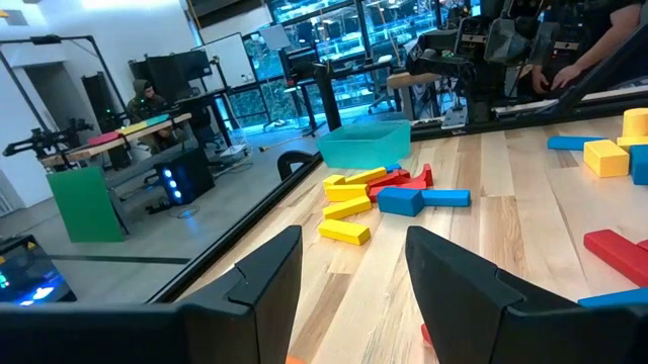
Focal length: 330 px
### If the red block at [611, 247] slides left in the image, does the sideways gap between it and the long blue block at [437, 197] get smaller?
yes

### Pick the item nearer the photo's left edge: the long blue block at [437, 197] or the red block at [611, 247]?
the long blue block

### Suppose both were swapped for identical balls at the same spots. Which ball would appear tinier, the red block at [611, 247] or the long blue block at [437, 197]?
the long blue block

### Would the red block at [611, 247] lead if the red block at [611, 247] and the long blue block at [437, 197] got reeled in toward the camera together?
yes

